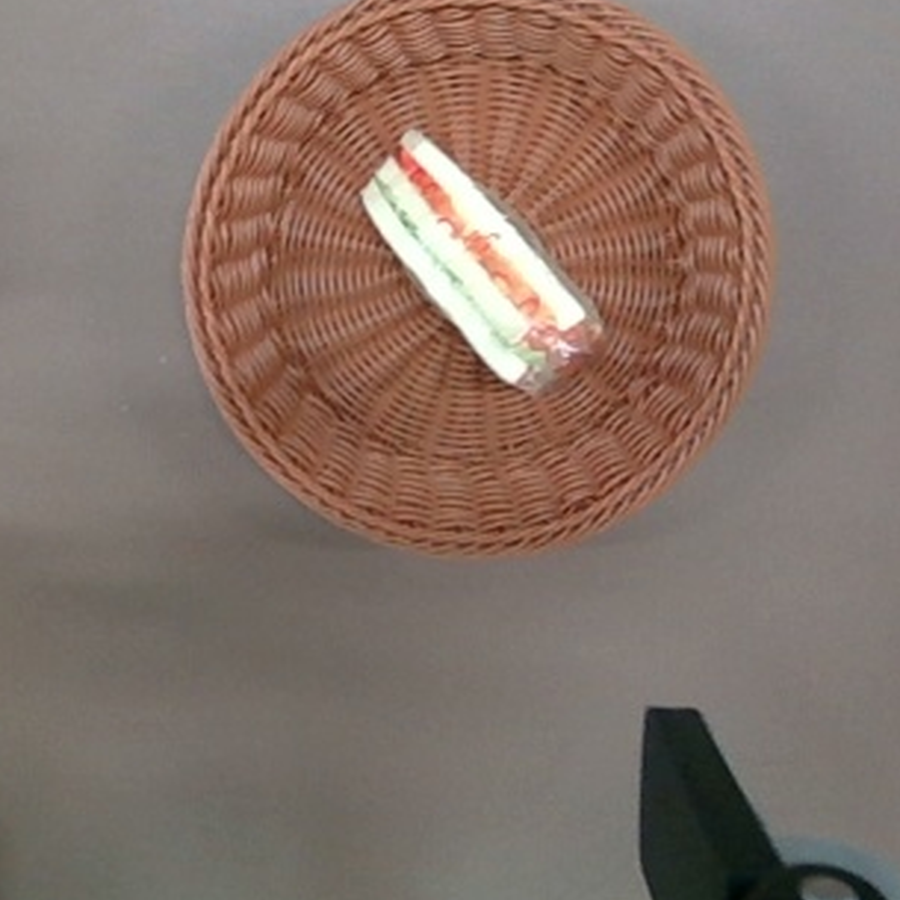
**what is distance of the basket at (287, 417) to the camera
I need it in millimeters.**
About 609 mm.

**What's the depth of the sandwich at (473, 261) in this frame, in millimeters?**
About 529 mm.

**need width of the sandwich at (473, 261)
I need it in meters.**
About 0.052 m.

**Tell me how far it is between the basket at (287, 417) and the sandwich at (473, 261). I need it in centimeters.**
About 14.5 cm.

